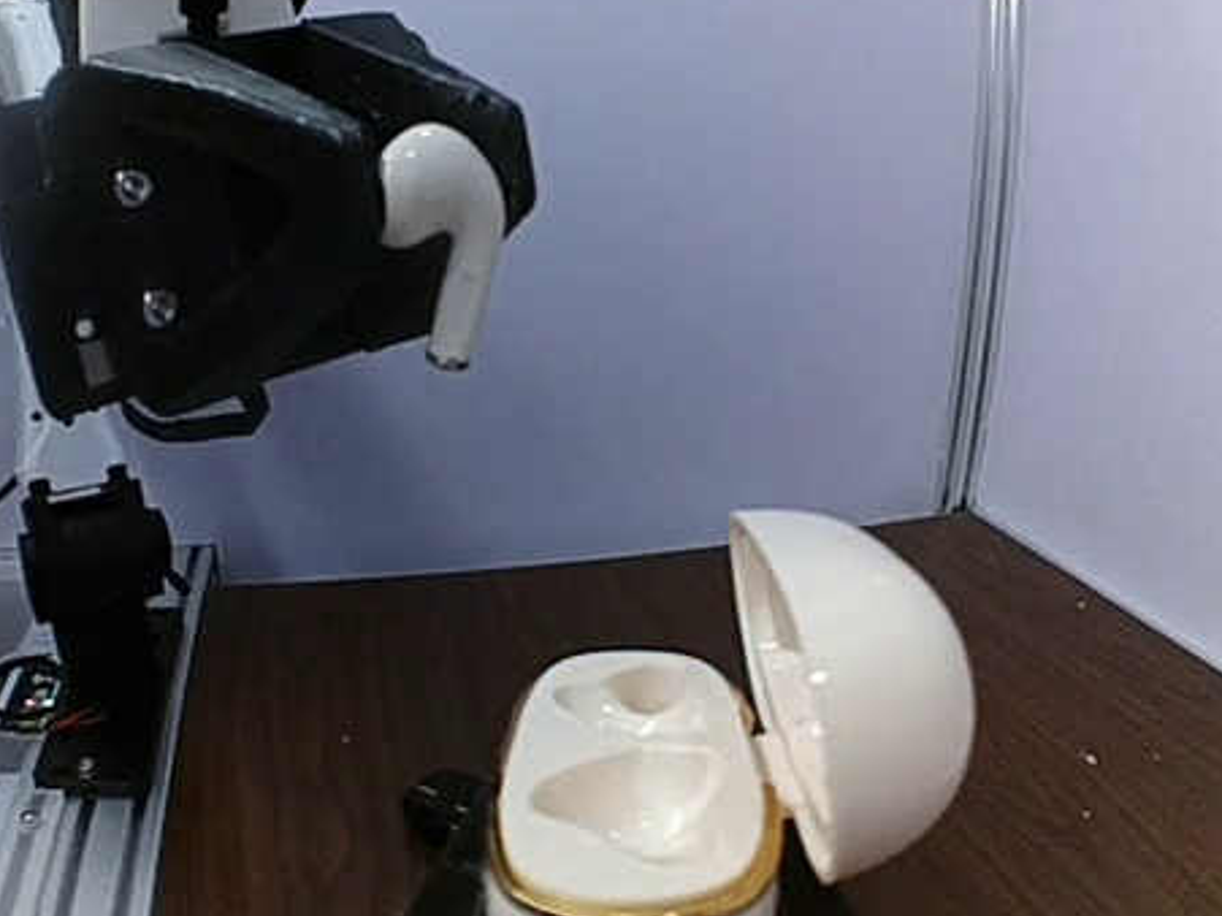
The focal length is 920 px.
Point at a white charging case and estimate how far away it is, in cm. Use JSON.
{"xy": [643, 798], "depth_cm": 7.5}
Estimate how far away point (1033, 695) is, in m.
0.545
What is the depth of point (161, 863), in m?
0.367
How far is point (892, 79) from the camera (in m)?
0.792
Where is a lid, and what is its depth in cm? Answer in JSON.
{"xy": [860, 676], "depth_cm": 7.4}
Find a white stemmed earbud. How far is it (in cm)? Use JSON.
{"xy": [440, 182], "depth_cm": 11.2}
